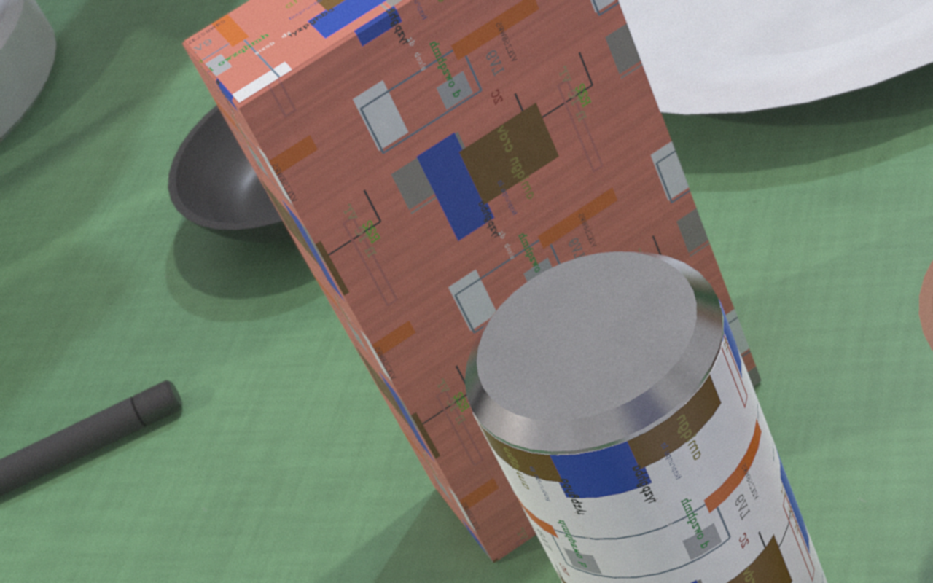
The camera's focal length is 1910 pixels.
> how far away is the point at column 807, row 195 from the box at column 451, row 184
About 16.8 cm.
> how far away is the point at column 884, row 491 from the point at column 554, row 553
About 13.3 cm.
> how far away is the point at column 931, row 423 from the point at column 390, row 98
About 17.4 cm.
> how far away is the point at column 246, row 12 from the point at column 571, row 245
About 10.0 cm.
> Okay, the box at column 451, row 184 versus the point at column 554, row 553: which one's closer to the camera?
The point at column 554, row 553.
